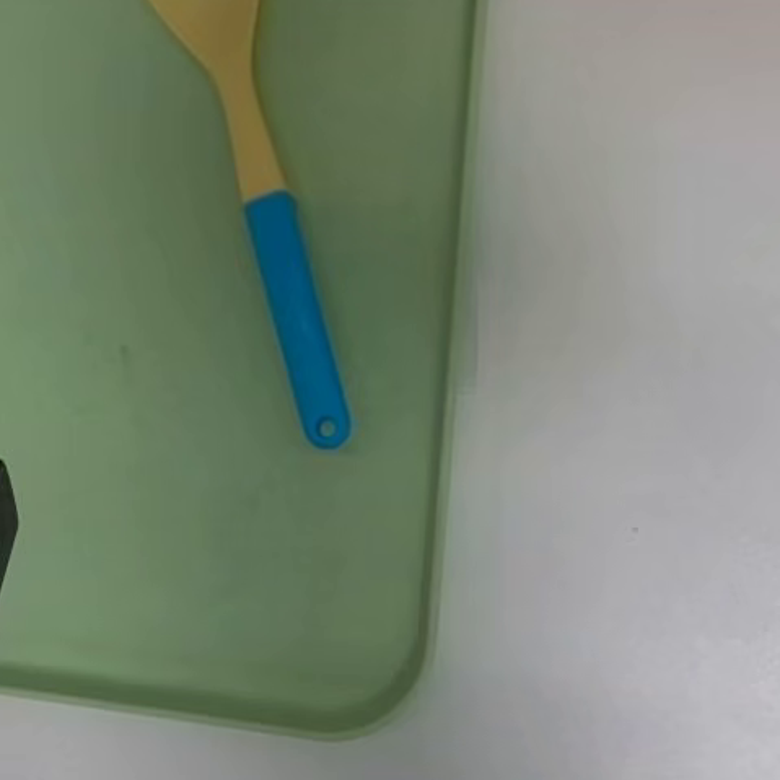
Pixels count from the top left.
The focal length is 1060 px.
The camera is 32.5 cm above the tabletop.
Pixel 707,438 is 0.0 cm above the tabletop.
